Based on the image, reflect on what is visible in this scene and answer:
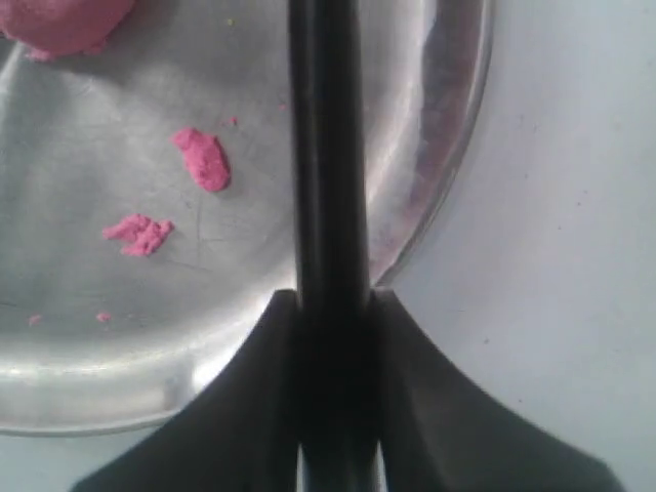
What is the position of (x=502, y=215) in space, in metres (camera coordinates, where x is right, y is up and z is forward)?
(0.060, 0.002, 0.173)

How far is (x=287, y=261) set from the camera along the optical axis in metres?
0.170

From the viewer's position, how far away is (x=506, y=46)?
0.164m

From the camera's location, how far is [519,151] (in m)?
0.170

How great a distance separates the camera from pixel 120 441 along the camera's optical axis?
0.184m

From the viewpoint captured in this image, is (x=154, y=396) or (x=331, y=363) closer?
(x=331, y=363)

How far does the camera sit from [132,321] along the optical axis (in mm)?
173

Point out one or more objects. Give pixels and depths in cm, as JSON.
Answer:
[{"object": "knife handle", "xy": [329, 154], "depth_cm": 10.6}]

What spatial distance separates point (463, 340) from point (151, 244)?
0.371 feet

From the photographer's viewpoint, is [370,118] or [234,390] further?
[370,118]

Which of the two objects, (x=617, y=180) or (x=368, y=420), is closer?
(x=368, y=420)

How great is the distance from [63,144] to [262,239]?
0.230 feet

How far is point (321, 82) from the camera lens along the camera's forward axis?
0.348 feet

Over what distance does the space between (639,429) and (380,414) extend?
0.164 meters

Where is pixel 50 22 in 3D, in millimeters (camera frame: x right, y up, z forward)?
(-77, 56, 143)

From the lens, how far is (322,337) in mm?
99

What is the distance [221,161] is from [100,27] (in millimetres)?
52

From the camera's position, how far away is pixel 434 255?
0.574 feet
